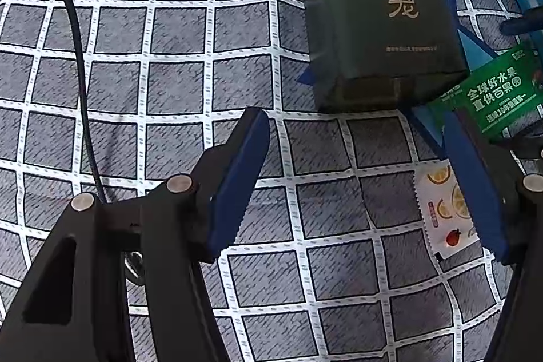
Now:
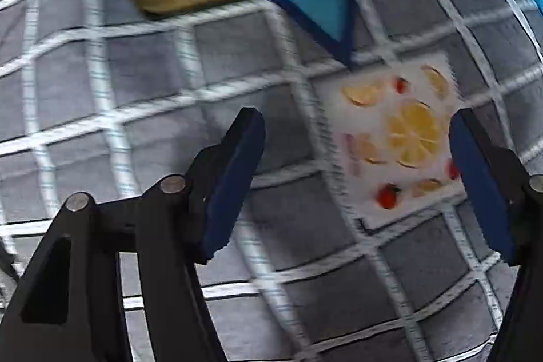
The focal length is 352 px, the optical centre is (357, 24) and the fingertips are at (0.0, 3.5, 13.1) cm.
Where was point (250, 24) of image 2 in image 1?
[387, 126]
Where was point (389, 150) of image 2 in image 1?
[454, 209]
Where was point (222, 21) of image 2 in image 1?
[366, 120]
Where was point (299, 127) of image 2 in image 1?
[413, 200]
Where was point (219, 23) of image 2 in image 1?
[365, 121]
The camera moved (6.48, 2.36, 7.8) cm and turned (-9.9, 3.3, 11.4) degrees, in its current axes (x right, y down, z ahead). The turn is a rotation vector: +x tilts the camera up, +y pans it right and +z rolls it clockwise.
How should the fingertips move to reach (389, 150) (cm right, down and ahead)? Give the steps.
In image 1: (454, 209)
Lens distortion: too large to triangulate
Depth ≈ 14.2 cm
Right of the camera ≈ 1.4 cm
Down from the camera ≈ 5.3 cm
Offset = (right, down, depth) - fingertips = (1.4, 5.3, 14.2) - (0.0, 3.5, 13.1) = (1.4, 1.8, 1.1) cm
If I closed now, would that point be between the fingertips? no
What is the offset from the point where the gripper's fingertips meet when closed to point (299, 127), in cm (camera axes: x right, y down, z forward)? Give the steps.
In image 1: (413, 200)
Lens distortion: too large to triangulate
Depth ≈ 13.6 cm
Right of the camera = (x - centre x) * depth / focal length = (299 - 357) * 13.6 / 352 = -2.2 cm
Down from the camera = (y - centre y) * depth / focal length = (127 - 24) * 13.6 / 352 = 4.0 cm
Offset = (right, down, depth) - fingertips = (-2.2, 4.0, 13.6) - (0.0, 3.5, 13.1) = (-2.2, 0.5, 0.5) cm
If I closed now, would that point be between the fingertips? maybe
